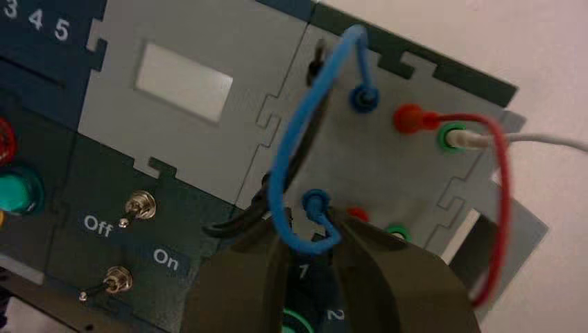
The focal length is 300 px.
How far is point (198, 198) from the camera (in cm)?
16.4
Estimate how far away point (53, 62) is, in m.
0.16
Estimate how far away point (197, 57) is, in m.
0.15
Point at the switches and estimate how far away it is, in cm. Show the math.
Location: (141, 206)
Edge pixels: (130, 195), (139, 218)
Size in pixels = sqrt((139 - 130)^2 + (218 - 195)^2) = 25 px
True size: about 1.4 cm
Distance = focal length * true size / size in pixels = 300 * 1.4 / 25 = 16.8 cm
